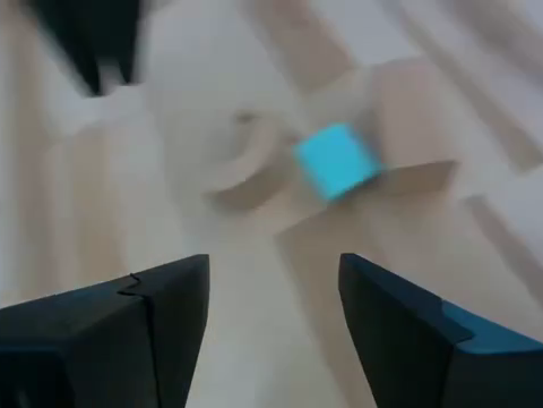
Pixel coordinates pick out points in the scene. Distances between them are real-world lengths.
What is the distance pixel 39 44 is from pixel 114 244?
241mm

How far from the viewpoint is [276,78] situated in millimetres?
244

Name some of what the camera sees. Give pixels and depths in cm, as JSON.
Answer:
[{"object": "arch", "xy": [242, 170], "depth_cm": 18.7}, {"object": "cyan block", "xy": [337, 161], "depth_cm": 19.0}]

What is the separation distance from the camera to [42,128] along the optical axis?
11.15 inches

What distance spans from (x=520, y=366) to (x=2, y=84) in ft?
1.364

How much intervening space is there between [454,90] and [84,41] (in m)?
0.191

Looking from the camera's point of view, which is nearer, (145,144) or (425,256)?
(425,256)

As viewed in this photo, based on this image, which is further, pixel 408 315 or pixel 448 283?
pixel 448 283

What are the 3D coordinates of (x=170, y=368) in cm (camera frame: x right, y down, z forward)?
(-1.9, 3.1, 6.7)

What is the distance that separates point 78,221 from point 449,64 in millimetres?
250

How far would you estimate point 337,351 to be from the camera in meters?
0.177

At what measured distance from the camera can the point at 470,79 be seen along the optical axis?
21.2 centimetres

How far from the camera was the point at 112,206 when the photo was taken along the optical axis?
0.772 feet

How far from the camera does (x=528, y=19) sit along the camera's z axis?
218mm

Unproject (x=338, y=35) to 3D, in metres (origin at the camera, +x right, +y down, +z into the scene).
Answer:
(0.043, -0.110, 0.245)

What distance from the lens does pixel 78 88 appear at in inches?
11.46

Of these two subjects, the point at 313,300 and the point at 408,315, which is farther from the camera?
the point at 313,300

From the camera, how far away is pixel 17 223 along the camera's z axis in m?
0.250
